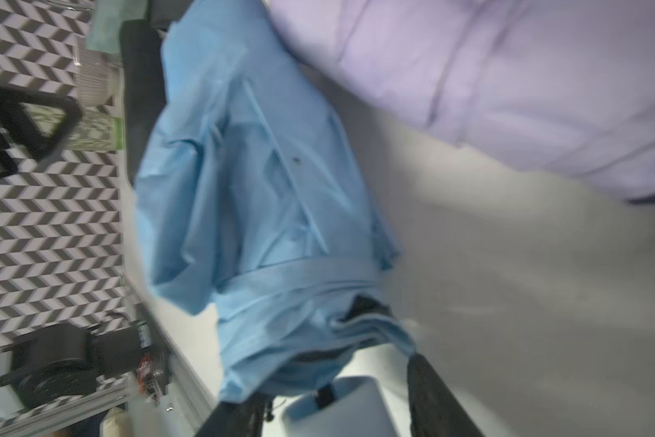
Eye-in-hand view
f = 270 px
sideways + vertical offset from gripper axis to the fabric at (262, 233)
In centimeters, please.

1.6 left and 4.5 up

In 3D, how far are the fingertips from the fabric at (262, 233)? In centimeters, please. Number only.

4.9

